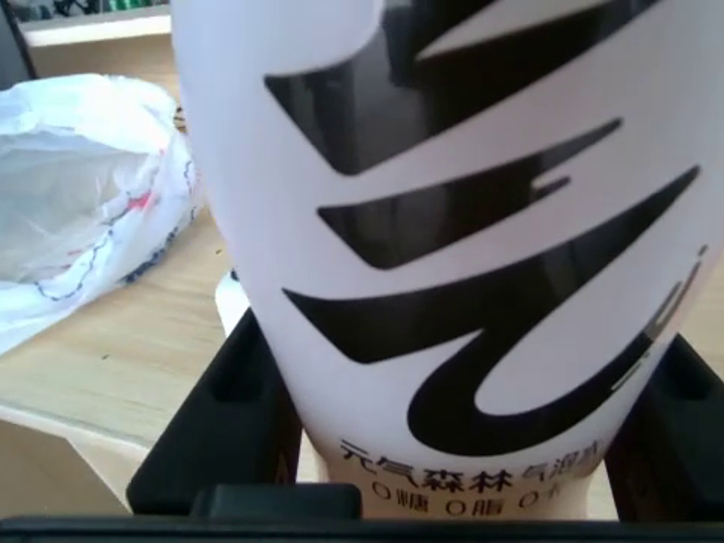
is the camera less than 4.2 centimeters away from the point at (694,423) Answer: No
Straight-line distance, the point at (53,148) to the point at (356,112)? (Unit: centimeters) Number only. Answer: 62.6
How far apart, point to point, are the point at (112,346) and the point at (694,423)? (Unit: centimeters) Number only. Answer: 40.1
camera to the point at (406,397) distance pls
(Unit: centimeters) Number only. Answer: 6.5
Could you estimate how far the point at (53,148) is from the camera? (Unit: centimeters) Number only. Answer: 56.3
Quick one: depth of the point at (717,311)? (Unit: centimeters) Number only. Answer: 28.8
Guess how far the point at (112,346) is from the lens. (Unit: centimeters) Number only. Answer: 38.9
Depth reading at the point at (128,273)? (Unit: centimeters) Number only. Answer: 44.7
